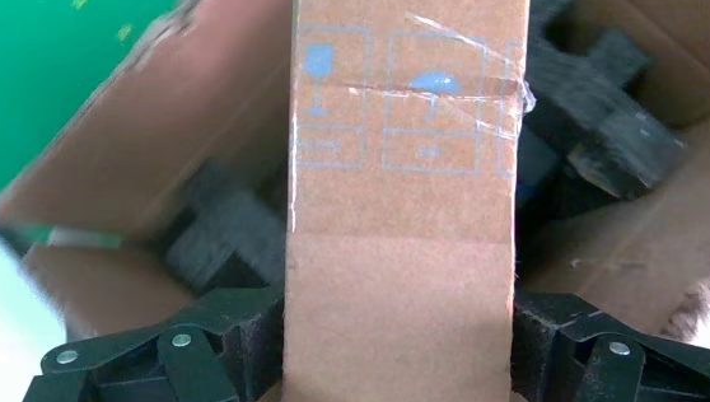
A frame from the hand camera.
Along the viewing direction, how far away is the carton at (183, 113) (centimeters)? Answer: 37.4 cm
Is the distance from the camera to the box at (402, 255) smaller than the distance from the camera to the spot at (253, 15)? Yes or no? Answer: yes
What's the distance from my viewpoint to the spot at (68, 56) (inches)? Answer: 20.0 in
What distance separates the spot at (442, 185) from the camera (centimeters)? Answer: 12.3 cm
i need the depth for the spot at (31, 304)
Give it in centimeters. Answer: 49.8 cm
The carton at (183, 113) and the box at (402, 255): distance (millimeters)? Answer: 289 mm
